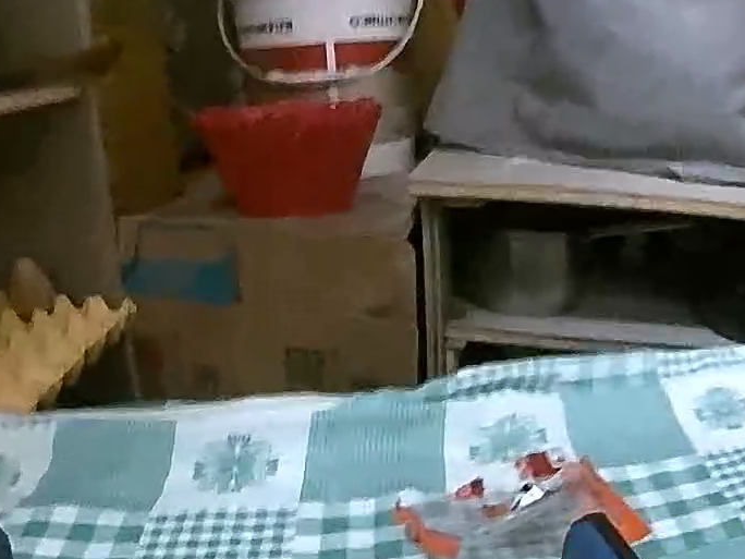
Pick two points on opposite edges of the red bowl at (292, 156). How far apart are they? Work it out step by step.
Actual span ≈ 18.1 cm
Opposite edges: (214, 160), (365, 154)
Span in the image = √((365 - 214)² + (160 - 154)²) = 151 px
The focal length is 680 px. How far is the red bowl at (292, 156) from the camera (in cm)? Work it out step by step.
Distance from the camera = focal length · actual span / span in the image = 680 · 18.1 / 151 = 81.5 cm
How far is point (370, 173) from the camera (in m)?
0.91
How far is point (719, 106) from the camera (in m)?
0.67
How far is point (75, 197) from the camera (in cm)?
75.1
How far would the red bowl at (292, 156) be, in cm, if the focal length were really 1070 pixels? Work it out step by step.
Distance from the camera = focal length · actual span / span in the image = 1070 · 18.1 / 151 = 128.3 cm
